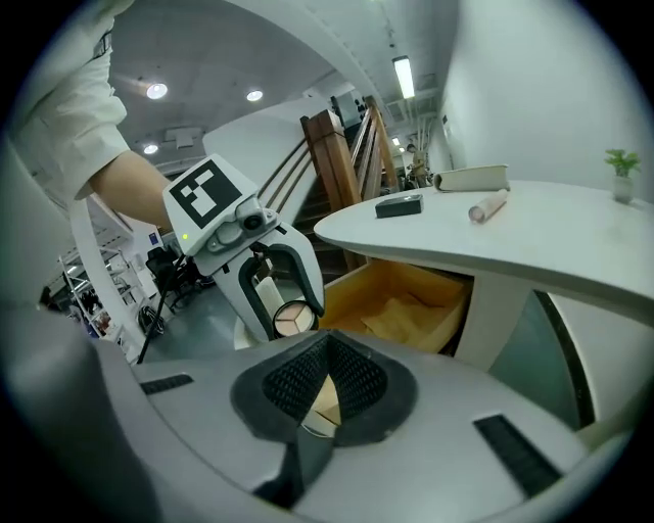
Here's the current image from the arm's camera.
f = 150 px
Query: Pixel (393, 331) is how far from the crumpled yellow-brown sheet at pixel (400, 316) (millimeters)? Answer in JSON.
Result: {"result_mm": 39}
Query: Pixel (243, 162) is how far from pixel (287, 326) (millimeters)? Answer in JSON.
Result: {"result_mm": 2439}
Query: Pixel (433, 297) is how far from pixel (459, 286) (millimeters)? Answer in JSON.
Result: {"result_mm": 71}
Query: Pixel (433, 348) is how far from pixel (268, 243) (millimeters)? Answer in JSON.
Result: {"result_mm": 277}
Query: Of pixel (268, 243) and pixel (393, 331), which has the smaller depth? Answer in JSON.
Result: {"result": "pixel (268, 243)"}
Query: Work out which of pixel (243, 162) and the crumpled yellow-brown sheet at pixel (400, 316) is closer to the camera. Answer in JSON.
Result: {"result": "crumpled yellow-brown sheet at pixel (400, 316)"}
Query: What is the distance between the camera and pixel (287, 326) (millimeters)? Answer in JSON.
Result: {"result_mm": 151}
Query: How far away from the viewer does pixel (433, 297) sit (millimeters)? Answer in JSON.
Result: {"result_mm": 284}
